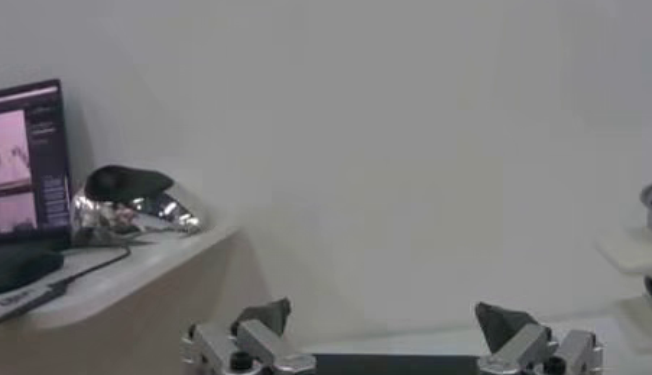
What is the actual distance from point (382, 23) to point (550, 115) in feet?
0.883

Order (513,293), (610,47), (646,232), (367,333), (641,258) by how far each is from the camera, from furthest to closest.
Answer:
(367,333) > (513,293) > (610,47) > (646,232) > (641,258)

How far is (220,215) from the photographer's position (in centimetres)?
77.2

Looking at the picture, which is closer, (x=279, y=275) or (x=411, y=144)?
(x=411, y=144)

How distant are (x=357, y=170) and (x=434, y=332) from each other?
0.265 m

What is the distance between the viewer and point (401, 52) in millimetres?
677

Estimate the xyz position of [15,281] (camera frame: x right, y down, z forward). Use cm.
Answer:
(-33.2, 10.1, 53.5)

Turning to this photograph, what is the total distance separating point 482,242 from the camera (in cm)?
67.6

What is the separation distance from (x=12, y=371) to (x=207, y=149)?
1.890ft

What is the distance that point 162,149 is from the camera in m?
0.786

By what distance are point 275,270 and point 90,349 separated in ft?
1.255

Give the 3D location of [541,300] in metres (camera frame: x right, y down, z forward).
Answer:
(0.314, 0.164, 0.664)

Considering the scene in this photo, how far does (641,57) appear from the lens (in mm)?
599

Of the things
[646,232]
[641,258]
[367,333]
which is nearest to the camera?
[641,258]

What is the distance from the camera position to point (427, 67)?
0.670 m

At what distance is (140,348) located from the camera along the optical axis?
838mm

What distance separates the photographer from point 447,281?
694 mm

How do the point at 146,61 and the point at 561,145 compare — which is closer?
the point at 561,145

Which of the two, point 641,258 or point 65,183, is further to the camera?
point 65,183

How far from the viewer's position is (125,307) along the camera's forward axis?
2.736 ft

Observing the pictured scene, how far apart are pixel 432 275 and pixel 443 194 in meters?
0.123

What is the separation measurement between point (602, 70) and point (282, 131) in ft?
1.510

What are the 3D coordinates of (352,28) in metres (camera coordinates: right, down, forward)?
(0.039, -0.230, 0.691)
